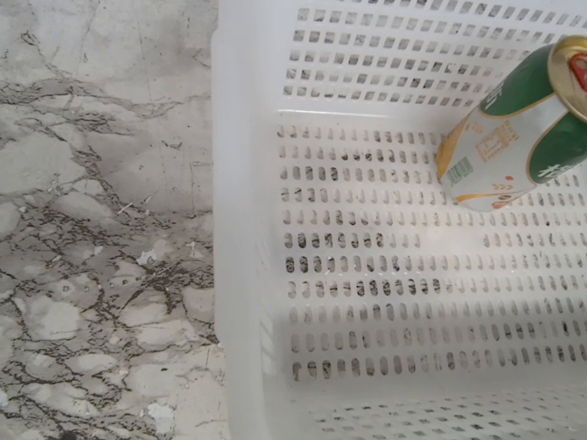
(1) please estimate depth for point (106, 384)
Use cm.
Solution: 24.4
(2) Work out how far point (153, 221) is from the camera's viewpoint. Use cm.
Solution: 28.0
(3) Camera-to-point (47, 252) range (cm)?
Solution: 26.0
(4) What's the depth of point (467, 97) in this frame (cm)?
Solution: 33.7
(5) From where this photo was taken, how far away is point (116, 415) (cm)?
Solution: 24.0
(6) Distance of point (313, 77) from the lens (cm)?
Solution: 30.2
